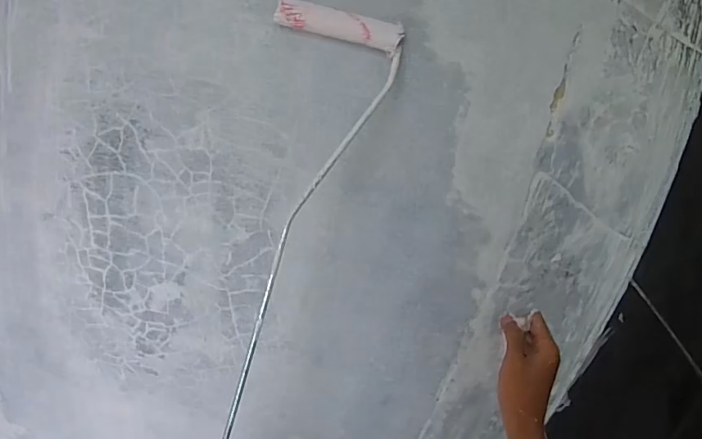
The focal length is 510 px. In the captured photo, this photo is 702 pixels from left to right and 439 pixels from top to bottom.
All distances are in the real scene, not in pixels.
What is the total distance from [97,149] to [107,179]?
37 millimetres

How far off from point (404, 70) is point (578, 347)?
1.354 ft

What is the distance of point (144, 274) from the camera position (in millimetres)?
560

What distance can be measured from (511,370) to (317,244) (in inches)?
9.57

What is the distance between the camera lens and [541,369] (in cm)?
45.0

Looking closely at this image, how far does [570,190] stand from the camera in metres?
0.518

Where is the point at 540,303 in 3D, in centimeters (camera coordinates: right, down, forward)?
(23.3, 9.5, 57.5)

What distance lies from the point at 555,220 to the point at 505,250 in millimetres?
67

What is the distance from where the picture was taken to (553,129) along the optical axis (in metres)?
0.494

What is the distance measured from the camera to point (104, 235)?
53.8 cm

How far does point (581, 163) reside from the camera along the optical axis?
1.660 ft

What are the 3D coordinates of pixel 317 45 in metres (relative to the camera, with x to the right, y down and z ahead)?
(-0.027, -0.167, 0.462)

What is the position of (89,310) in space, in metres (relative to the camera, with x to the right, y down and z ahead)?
(-0.336, 0.115, 0.582)

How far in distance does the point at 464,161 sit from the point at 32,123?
47.5 centimetres

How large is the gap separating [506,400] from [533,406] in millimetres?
30

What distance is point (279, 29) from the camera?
1.491 ft

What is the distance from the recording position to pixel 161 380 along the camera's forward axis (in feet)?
2.048

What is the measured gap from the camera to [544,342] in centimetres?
46.2
